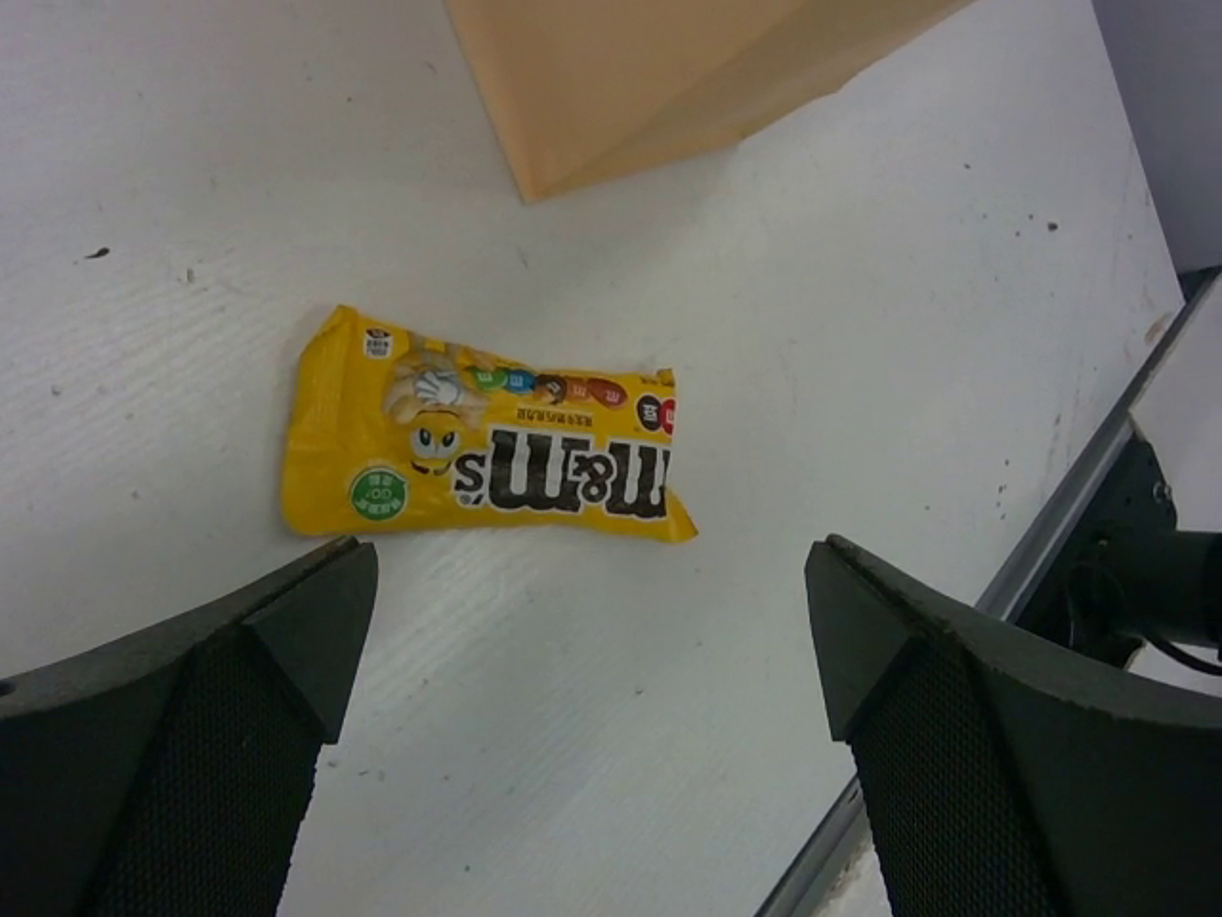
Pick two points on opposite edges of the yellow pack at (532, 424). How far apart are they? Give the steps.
Actual size ≈ 12.1 cm
Edge pixels: (292, 419), (672, 427)
Size in the image = sqrt((672 - 292)^2 + (427 - 419)^2) = 380 px
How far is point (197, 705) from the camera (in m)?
0.086
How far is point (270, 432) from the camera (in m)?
0.211
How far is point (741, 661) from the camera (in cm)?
30.3
